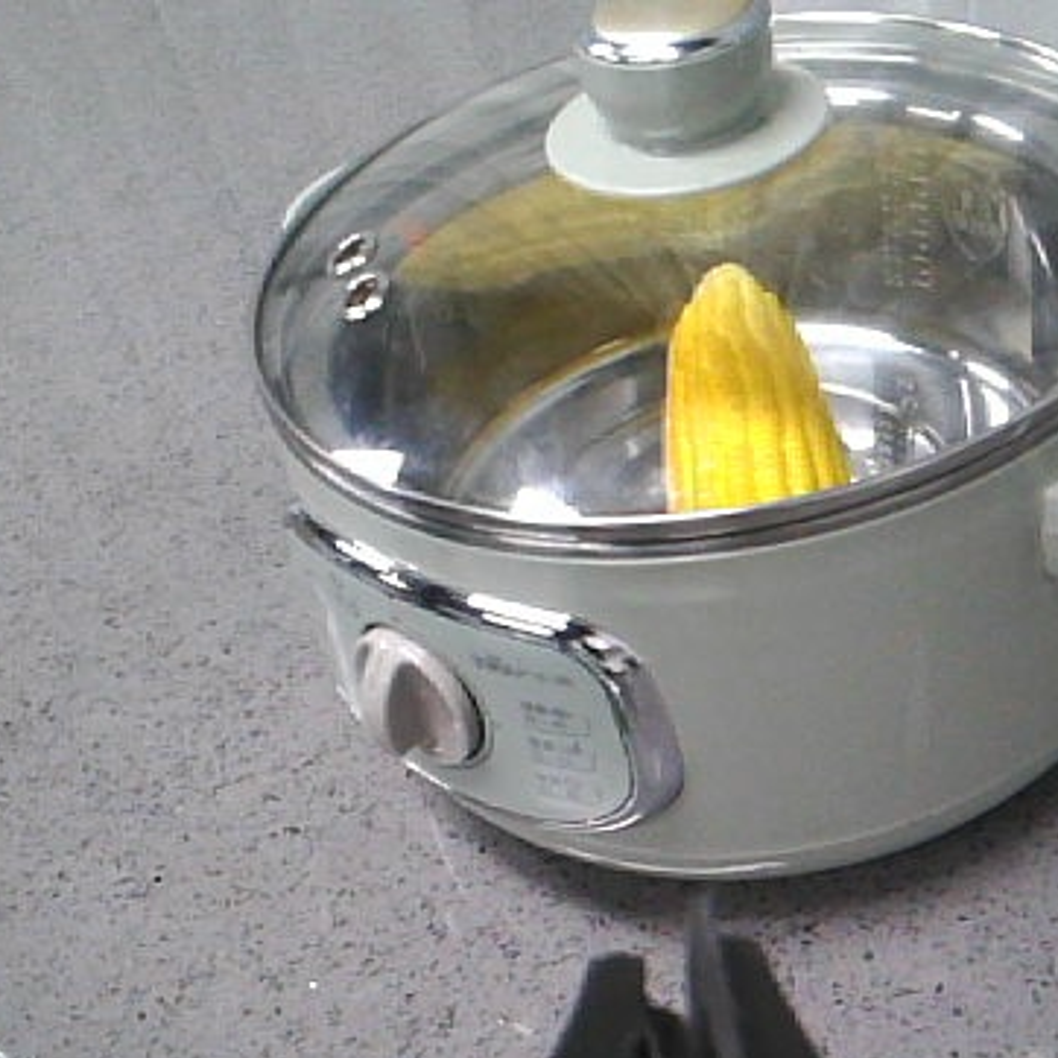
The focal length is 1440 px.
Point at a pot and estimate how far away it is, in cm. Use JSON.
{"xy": [749, 618], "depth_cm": 30.8}
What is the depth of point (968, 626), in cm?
32.4
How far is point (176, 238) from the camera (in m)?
0.727
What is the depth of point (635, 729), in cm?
32.6
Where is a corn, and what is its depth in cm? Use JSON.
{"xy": [755, 393], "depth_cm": 40.1}
